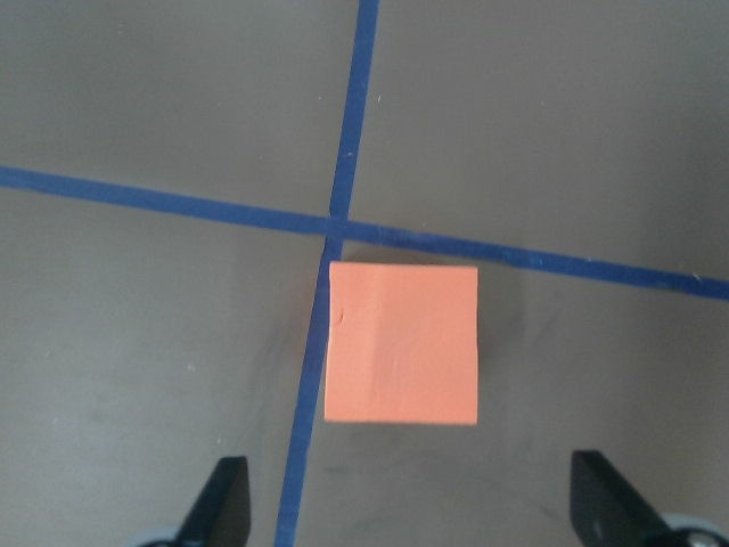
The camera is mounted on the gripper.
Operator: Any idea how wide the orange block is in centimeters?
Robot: 5.7cm
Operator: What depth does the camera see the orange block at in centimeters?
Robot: 20.6cm
